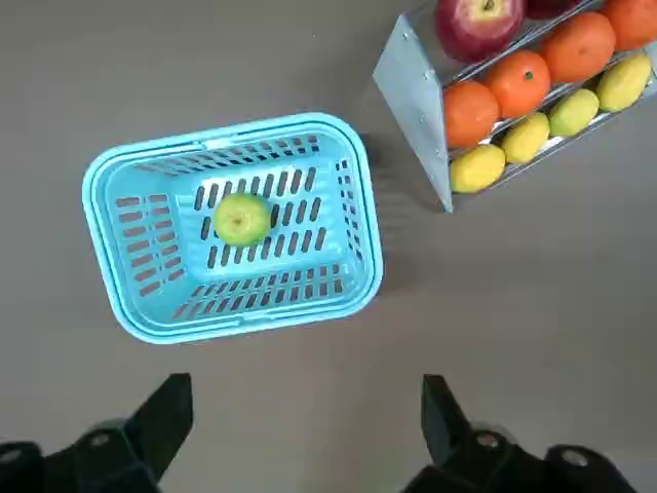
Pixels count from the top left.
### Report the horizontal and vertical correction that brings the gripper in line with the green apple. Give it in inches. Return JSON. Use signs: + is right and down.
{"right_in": -4.8, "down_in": -1.7}

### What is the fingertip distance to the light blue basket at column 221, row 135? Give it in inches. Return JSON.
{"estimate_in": 13.7}

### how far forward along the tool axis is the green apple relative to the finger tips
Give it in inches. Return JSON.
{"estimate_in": 16.2}

